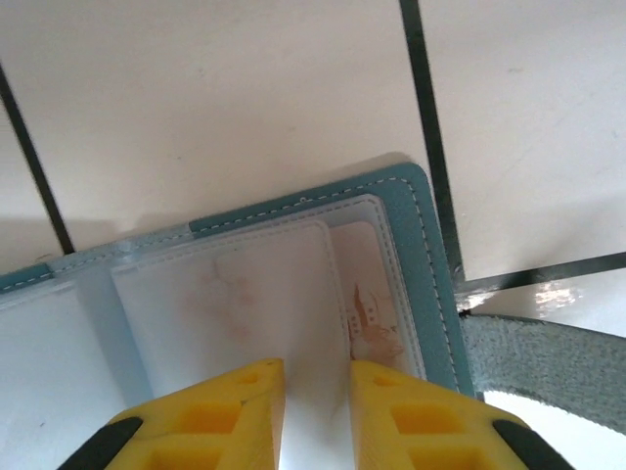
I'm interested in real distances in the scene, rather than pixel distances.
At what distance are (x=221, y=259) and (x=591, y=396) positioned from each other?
0.094m

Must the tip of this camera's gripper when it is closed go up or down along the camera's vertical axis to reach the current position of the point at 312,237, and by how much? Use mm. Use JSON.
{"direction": "up", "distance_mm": 34}

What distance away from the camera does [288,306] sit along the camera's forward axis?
3.62 inches

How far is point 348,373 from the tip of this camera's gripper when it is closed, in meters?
0.008

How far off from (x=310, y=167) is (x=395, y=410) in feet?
0.182

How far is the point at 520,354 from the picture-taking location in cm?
9.4

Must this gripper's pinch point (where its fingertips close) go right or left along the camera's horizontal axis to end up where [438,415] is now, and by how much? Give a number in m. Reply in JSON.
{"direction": "right", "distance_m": 0.022}

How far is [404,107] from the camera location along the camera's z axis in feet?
0.286

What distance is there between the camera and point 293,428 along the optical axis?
98 millimetres

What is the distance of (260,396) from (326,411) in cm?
3.1

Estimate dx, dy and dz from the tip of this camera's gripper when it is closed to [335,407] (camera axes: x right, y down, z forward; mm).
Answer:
(5, 8, 2)

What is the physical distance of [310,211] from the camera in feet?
0.300

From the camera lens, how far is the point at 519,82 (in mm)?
83

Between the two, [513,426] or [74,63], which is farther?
[74,63]

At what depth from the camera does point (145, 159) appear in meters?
0.097

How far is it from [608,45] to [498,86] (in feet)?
0.073

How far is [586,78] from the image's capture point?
0.082 meters

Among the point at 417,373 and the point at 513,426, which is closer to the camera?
the point at 513,426

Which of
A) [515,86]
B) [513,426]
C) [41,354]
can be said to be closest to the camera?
[513,426]

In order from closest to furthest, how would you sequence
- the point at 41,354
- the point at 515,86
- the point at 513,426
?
the point at 513,426 < the point at 515,86 < the point at 41,354

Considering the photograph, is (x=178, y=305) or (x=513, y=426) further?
(x=178, y=305)

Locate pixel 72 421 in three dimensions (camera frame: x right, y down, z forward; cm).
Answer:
(-6.5, 5.0, 10.4)

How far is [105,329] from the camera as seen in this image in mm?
101

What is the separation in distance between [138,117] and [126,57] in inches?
0.55

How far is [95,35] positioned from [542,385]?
0.137 metres

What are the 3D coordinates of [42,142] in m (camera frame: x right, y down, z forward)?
(-0.070, -0.025, 0.099)

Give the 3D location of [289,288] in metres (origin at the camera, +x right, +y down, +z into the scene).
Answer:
(-0.005, 0.012, 0.092)
